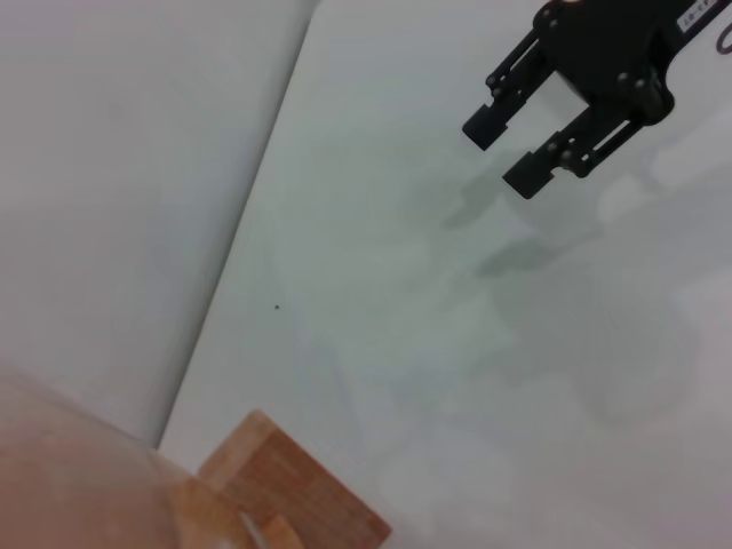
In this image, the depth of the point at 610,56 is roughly 31.1 centimeters.
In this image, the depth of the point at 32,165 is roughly 38.8 centimeters.
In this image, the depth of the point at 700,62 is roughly 46.3 centimeters.
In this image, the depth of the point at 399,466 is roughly 38.2 centimeters.
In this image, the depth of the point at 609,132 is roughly 30.9 centimeters.
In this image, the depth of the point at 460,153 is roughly 49.3 centimeters.
